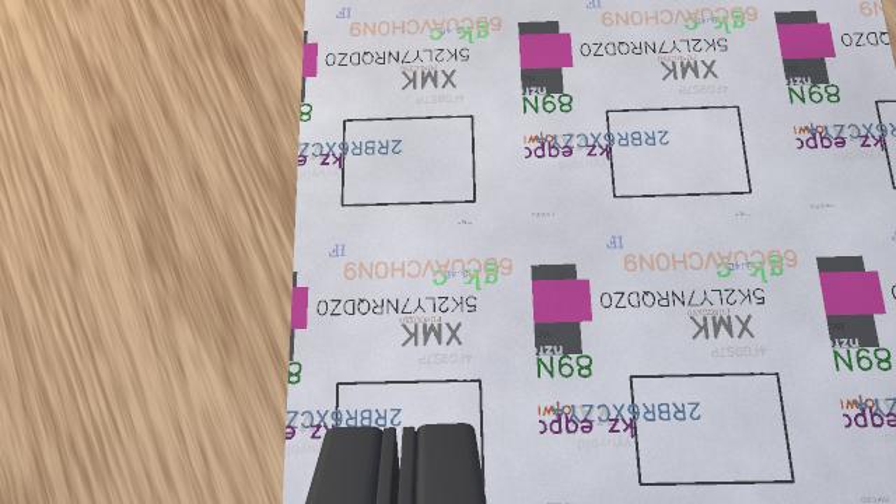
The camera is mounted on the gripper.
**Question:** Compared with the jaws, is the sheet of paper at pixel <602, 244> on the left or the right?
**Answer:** right

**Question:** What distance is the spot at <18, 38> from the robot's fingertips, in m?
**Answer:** roughly 0.245 metres

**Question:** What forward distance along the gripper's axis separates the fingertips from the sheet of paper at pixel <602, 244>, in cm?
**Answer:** roughly 12.1 centimetres

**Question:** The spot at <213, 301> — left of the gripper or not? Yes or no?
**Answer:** yes

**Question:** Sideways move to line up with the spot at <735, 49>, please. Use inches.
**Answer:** right 4.4 inches

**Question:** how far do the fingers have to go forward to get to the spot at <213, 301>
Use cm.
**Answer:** roughly 11.4 centimetres

